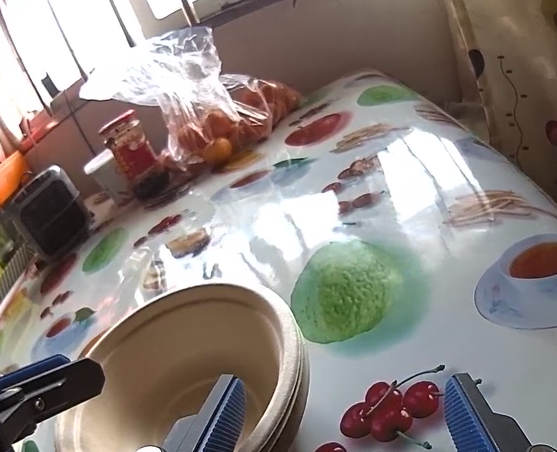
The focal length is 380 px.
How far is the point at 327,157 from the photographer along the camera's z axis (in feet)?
1.316

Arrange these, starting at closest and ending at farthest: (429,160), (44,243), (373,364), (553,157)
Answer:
1. (373,364)
2. (429,160)
3. (553,157)
4. (44,243)

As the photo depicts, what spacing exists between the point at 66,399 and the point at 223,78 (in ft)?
1.745

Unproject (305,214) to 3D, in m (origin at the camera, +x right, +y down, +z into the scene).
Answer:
(0.023, -0.010, 0.322)

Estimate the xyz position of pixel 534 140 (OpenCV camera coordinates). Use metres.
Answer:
(0.330, -0.128, 0.407)

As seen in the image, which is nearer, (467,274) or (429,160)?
(467,274)

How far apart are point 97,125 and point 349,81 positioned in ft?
1.857

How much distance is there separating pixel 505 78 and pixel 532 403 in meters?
0.443

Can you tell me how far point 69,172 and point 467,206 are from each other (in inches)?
35.21

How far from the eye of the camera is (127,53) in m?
0.555

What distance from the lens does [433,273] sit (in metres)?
0.202

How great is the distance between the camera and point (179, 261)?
35.2cm

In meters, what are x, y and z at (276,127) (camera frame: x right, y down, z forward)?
(-0.006, -0.154, 0.574)

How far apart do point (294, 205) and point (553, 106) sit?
360mm

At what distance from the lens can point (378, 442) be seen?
14.0cm

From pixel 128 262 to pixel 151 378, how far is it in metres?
0.244

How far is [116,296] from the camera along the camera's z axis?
357 mm

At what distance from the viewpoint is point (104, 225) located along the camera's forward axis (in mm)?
567

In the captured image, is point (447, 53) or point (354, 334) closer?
point (354, 334)

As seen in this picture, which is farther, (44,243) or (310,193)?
(44,243)

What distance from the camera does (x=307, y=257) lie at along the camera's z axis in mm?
273

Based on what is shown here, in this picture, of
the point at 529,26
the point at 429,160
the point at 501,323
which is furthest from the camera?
the point at 529,26

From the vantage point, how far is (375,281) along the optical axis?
220mm
